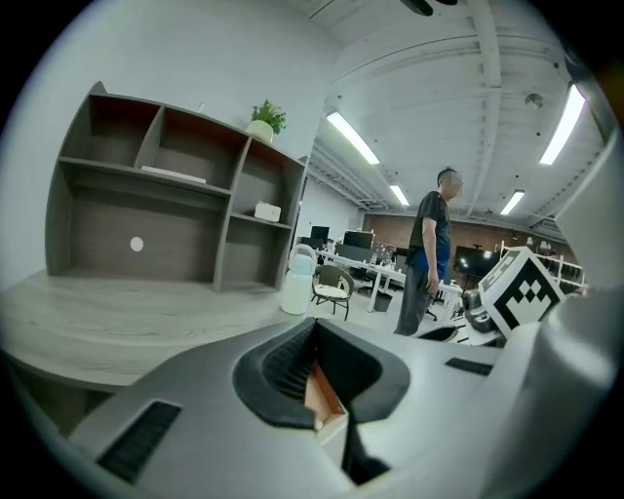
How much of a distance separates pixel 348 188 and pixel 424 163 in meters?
2.19

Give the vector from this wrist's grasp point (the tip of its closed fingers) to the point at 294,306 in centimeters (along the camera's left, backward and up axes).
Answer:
(5.7, -30.7, -11.8)

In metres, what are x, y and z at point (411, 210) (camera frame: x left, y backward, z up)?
(-3.096, -3.971, 1.188)

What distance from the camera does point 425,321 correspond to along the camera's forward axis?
1987 mm

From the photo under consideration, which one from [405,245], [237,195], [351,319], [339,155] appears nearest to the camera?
[237,195]

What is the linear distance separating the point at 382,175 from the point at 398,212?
203.8 centimetres

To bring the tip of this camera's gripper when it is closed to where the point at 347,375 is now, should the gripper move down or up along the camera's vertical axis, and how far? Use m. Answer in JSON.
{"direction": "down", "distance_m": 0.022}

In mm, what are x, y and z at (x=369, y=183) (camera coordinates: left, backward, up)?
(-1487, -3500, 1678)

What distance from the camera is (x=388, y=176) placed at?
290.4cm

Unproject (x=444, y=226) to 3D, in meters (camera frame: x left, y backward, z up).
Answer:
(-0.961, -0.854, 0.159)

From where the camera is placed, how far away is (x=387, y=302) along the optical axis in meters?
2.15

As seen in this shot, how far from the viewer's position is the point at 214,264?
0.50 metres

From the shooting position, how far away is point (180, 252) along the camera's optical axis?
419mm

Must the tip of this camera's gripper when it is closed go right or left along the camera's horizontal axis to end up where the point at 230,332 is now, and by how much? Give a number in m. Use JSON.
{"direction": "left", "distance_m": 0.182}

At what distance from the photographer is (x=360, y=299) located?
260.7 cm

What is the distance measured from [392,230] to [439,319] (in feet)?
9.68

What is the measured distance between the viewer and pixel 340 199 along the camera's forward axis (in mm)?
4347

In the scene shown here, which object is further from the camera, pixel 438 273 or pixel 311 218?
pixel 311 218

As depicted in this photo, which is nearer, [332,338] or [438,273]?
[332,338]

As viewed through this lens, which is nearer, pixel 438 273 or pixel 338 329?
pixel 338 329

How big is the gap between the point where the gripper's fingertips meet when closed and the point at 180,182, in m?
0.48

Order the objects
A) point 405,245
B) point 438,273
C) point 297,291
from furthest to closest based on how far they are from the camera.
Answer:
1. point 405,245
2. point 438,273
3. point 297,291

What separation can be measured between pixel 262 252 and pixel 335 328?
1.911ft

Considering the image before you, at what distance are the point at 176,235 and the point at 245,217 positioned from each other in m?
0.26

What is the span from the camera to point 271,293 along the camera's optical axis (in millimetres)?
535

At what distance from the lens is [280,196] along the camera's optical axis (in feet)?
2.11

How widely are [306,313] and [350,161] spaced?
10.369ft
